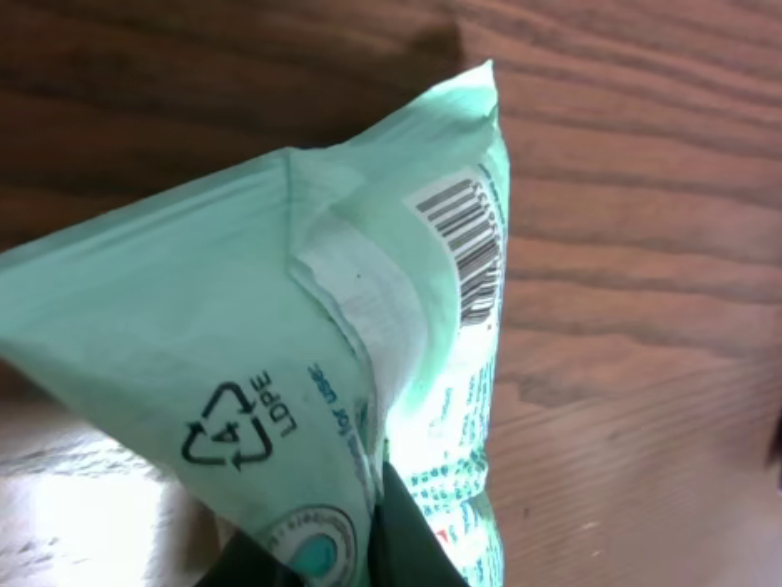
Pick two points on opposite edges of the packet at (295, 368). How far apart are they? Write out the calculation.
Real span ≈ 5.8 cm
Endpoints: (219, 173), (367, 552)
Apparent span = √((367 − 219)² + (552 − 173)²) = 407 px
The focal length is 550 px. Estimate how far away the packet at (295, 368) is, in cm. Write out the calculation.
Distance = focal length × real span / apparent span = 550 × 5.8 / 407 = 7.8 cm
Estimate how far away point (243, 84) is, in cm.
8.5
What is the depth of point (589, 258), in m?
0.14
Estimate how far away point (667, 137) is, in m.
0.13
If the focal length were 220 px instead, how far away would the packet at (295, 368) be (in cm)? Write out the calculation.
Distance = focal length × real span / apparent span = 220 × 5.8 / 407 = 3.1 cm
